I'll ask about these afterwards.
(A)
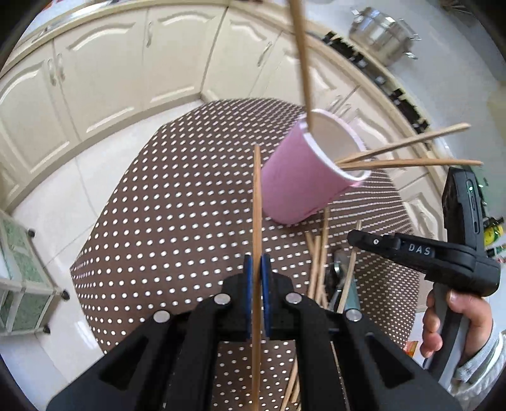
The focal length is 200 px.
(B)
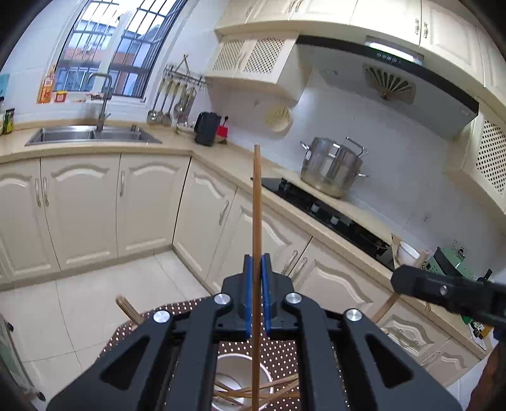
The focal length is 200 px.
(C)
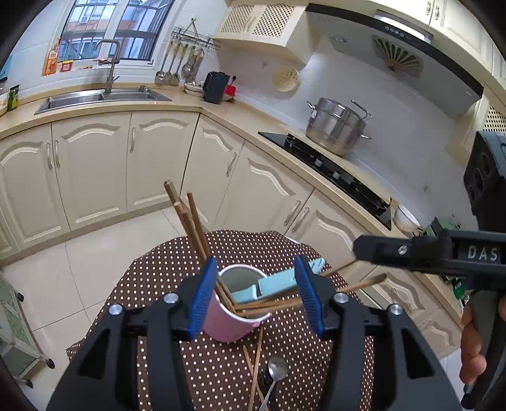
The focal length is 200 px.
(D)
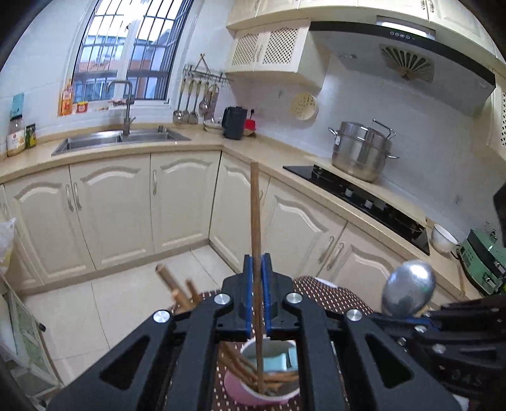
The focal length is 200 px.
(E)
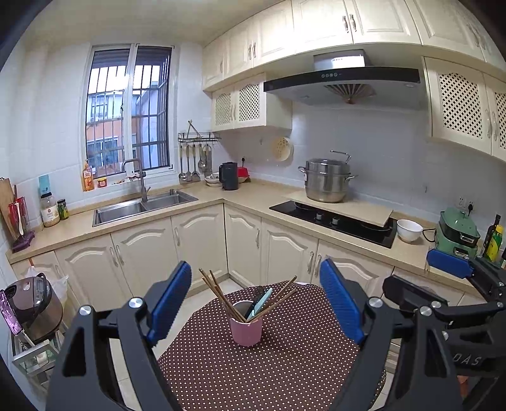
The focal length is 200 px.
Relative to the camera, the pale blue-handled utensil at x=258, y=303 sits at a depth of 42.8 cm.
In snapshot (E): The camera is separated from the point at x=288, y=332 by 46.7 cm.
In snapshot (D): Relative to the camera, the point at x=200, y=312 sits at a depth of 6.9 cm.
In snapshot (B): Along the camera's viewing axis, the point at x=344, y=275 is 63.0 cm out.
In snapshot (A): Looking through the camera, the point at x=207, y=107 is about 26.3 cm away.
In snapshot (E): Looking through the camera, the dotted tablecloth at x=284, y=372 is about 34.0 cm away.
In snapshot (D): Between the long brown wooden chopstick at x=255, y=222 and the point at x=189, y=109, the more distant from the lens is the point at x=189, y=109.
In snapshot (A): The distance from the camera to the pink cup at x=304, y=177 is 15.4 cm.
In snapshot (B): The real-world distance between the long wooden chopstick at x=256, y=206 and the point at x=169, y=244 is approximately 135.5 cm.
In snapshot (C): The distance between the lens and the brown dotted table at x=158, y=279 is 28.7 cm.
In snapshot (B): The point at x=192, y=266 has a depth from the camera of 120.4 cm.
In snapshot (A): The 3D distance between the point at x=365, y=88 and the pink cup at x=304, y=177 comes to 62.8 cm.
